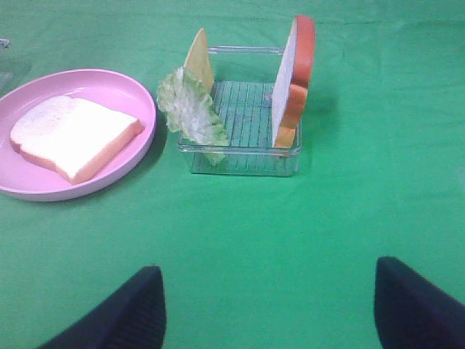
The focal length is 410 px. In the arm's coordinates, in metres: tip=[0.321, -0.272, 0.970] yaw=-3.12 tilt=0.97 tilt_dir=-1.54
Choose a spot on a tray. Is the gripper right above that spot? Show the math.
Tray: at (242, 102)
Where the gripper would land: below the picture
Gap right in the picture ≈ -0.023 m
Gap up in the picture ≈ 0.355 m
Picture right, in the arm's axes = (cos(yaw), sin(yaw)) = (cos(-3.12), sin(-3.12)) = (-1.000, -0.022)
Picture up, in the arm's axes = (-sin(yaw), cos(yaw)) = (0.022, -1.000)
Move = gap right * picture right + gap up * picture up = -0.023 * (-1.000, -0.022) + 0.355 * (0.022, -1.000) = (0.031, -0.354) m
Target = tip + move = (0.321, -0.272) + (0.031, -0.354) = (0.352, -0.626) m
Distance to move = sqrt(0.031^2 + (-0.354)^2) = 0.355 m
Lined up (within 0.02 m)? 0.355 >= 0.02, so no
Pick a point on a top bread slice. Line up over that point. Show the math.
Top bread slice: at (68, 135)
Where the gripper would land: below the picture
Gap right in the picture ≈ -0.218 m
Gap up in the picture ≈ 0.272 m
Picture right, in the arm's axes = (cos(yaw), sin(yaw)) = (cos(-3.12), sin(-3.12)) = (-1.000, -0.022)
Picture up, in the arm's axes = (-sin(yaw), cos(yaw)) = (0.022, -1.000)
Move = gap right * picture right + gap up * picture up = -0.218 * (-1.000, -0.022) + 0.272 * (0.022, -1.000) = (0.224, -0.267) m
Target = tip + move = (0.321, -0.272) + (0.224, -0.267) = (0.545, -0.539) m
Distance to move = sqrt(0.224^2 + (-0.267)^2) = 0.349 m
Lined up to begin with (within 0.02 m)? 0.349 >= 0.02, so no
